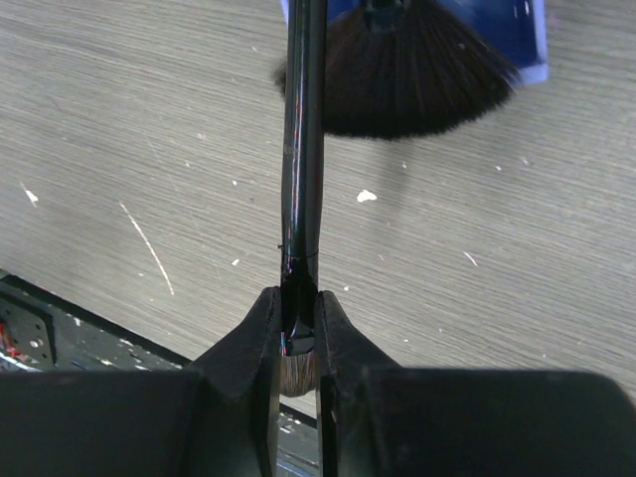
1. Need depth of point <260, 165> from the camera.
Point <260, 165> sits about 25.2 cm away.
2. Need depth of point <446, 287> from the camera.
Point <446, 287> sits about 24.4 cm away.
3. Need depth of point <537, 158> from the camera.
Point <537, 158> sits about 19.9 cm away.
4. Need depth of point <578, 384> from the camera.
Point <578, 384> sits about 3.5 cm away.
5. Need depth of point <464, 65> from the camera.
Point <464, 65> sits about 12.0 cm away.
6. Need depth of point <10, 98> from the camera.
Point <10, 98> sits about 30.2 cm away.
